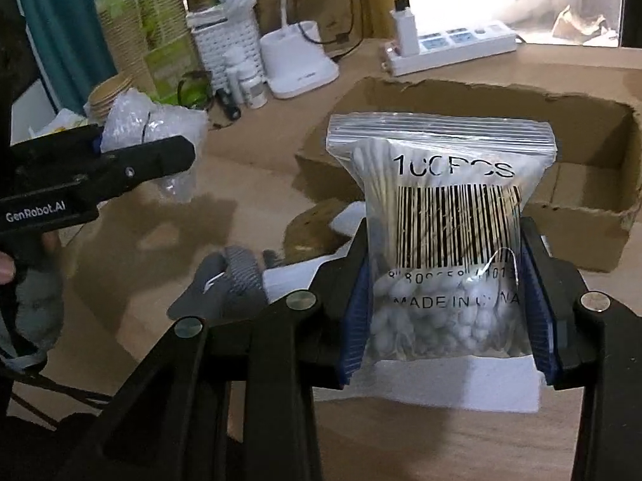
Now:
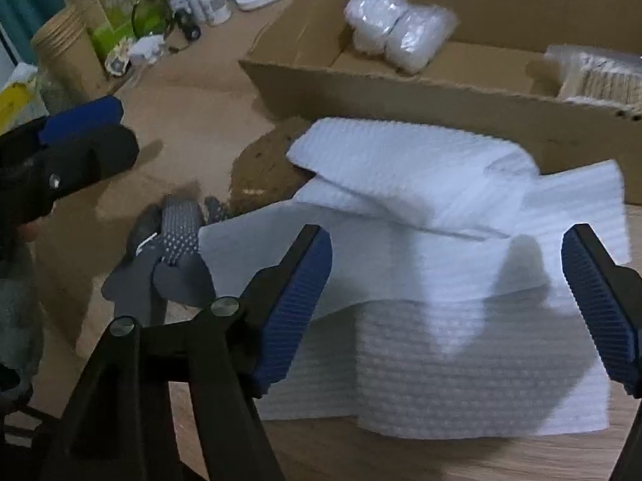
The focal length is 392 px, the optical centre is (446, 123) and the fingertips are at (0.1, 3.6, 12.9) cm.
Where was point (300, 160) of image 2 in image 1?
[340, 229]
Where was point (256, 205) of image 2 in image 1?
[306, 257]
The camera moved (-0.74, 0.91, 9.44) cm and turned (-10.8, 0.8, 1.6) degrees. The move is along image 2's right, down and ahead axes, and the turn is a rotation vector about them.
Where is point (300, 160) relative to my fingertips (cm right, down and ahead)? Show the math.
Same point in image 1: (340, 229)
Lens distortion: small
With the camera's turn undone = (340, 229) rotated by (10.8, -0.8, -1.6) degrees = (340, 156)
Shift in x = 340 - 300 = 40 px
Pixels from centre = 340 - 446 = -106 px
Depth = (focal length * move right - pixels from centre * move ahead) / shift = (392 * (-0.74) - (-106) * 9.44) / 40 = (-290.08 - (-1000.64)) / 40 = 710.56 / 40 = 17.8 cm
Right of the camera: about -7.0 cm
Down from the camera: about 1.8 cm
From the fingertips = (right, down, depth) - fingertips = (-7.0, 1.8, 17.8) - (0.1, 3.6, 12.9) = (-7.1, -1.8, 4.9) cm
Would the fingertips close on that exact spot? no
